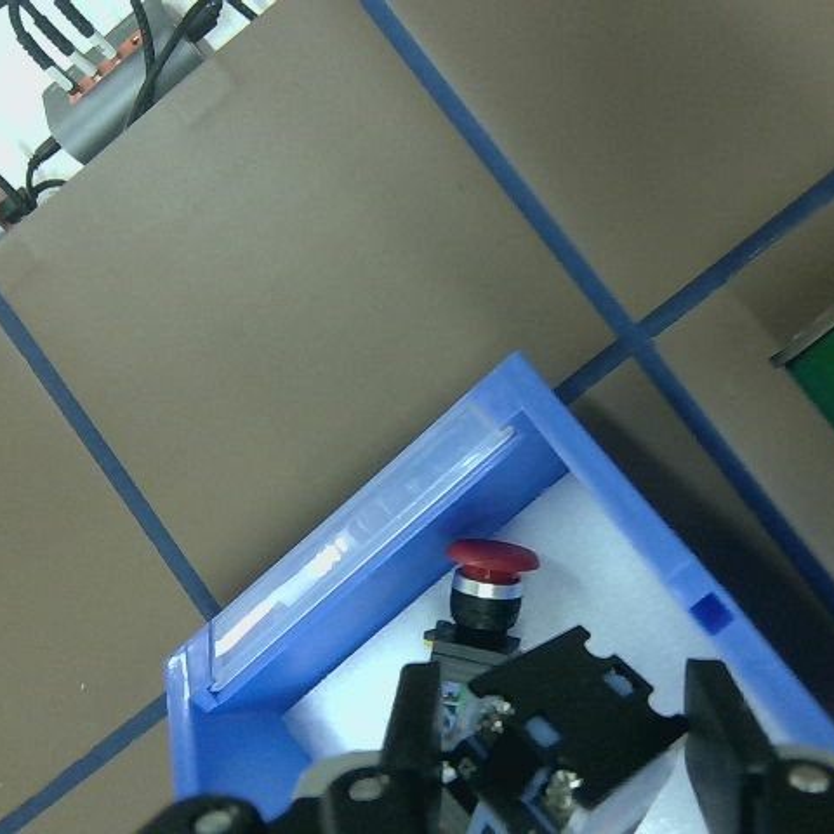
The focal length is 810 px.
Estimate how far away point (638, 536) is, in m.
0.263
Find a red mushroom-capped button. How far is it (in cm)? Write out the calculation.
Pixel: (487, 560)
Endpoints: (448, 555), (536, 568)
Size in pixels = sqrt((536 - 448)^2 + (568 - 555)^2) = 89 px
Physical size ≈ 3.6 cm
Depth = focal length * physical size / size in pixels = 810 * 3.6 / 89 = 32.8 cm
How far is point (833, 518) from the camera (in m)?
0.366
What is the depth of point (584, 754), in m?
0.140
